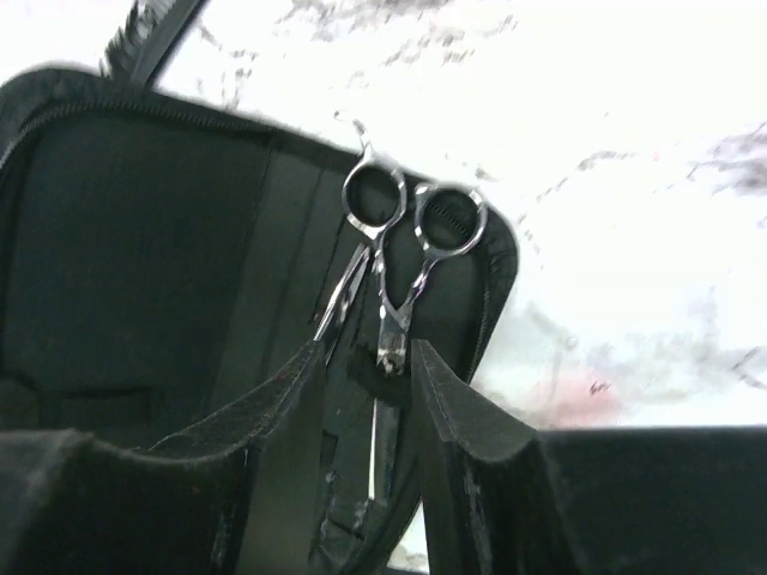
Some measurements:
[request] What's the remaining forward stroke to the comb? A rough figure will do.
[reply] 12 centimeters
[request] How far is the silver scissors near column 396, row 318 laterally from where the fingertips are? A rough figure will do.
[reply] 1 centimeter to the right
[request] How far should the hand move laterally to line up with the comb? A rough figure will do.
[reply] 9 centimeters to the left
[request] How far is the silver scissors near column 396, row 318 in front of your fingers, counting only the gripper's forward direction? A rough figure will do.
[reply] 3 centimeters
